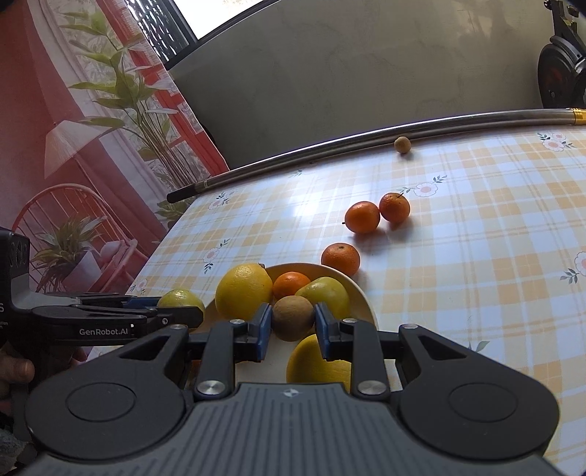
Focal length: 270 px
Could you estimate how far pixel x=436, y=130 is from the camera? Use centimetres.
37.5

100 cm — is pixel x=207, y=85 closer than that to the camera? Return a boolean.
False

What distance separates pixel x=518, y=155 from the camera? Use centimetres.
26.4

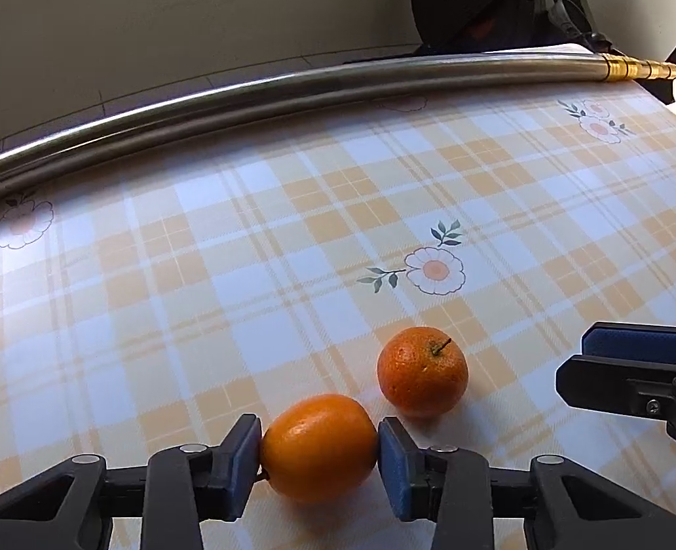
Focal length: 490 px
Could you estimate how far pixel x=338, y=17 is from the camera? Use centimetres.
131.9

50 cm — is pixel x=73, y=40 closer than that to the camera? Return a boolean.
False

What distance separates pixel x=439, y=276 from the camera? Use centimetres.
23.7

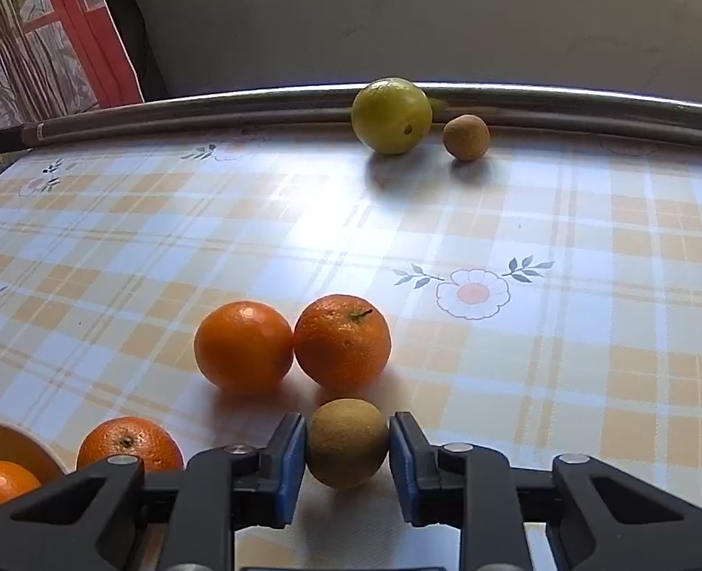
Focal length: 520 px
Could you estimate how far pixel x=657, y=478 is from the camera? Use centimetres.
14.1

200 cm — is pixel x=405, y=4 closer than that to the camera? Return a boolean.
True

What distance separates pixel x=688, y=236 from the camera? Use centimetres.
21.7

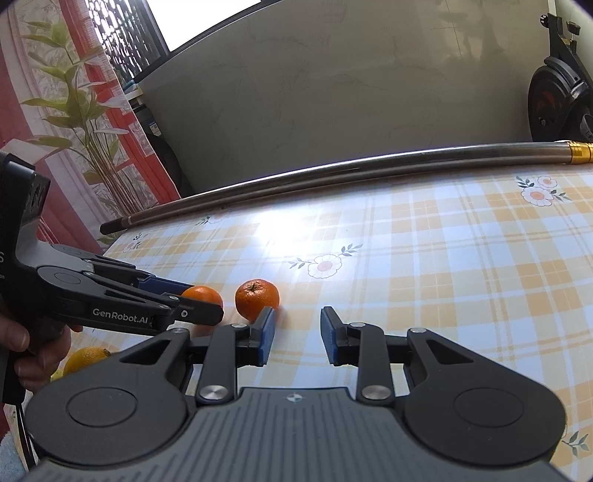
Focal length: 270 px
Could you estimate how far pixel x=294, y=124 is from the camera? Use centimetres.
130.4

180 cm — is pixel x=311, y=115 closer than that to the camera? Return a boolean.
True

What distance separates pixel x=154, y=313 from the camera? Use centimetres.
14.6

